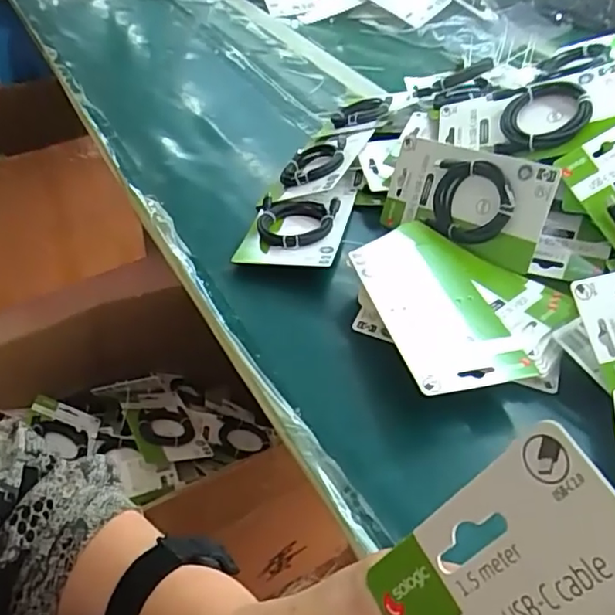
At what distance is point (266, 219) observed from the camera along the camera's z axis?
2.083 ft

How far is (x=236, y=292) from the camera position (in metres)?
0.572

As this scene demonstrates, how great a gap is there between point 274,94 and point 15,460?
0.742 m

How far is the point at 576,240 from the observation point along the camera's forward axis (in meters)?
0.566

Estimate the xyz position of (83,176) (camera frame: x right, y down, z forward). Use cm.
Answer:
(-54.3, -31.7, 143.3)

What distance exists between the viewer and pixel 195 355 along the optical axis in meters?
0.937

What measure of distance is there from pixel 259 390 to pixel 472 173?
1.015 feet

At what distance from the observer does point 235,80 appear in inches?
39.73

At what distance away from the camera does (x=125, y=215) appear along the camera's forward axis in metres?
1.483

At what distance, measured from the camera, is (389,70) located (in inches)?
48.06

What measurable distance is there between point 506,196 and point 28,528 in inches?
18.27

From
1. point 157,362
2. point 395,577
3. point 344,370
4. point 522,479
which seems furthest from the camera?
point 157,362

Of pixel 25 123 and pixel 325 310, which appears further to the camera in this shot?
pixel 25 123

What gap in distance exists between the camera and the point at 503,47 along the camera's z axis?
1.109m

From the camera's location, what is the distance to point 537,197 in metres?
0.551

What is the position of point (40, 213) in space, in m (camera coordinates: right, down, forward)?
(-0.687, -0.242, 1.526)

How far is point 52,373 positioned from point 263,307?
0.550 m

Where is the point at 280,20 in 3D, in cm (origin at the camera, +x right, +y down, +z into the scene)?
(-5.8, -60.9, 125.9)

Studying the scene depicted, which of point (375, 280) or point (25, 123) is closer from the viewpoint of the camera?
point (375, 280)

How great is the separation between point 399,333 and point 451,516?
313 millimetres

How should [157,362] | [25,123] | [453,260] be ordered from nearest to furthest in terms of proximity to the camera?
[453,260] < [157,362] < [25,123]

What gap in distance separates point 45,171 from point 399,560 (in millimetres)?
1467

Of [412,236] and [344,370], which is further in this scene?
[412,236]
